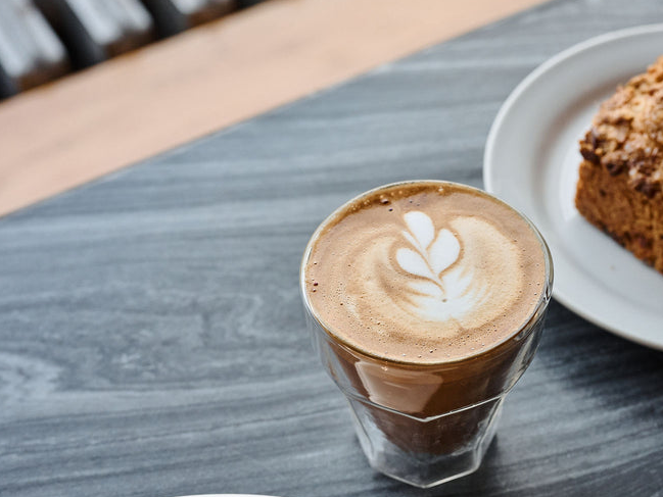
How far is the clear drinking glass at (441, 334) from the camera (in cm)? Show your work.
Endpoints: (425, 181), (425, 488)
Actual span ≈ 10.2 cm
Span in the image = 488 − 181 = 307 px
Focal length ≈ 1650 px
Depth = focal length × actual span / span in the image = 1650 × 10.2 / 307 = 54.8 cm
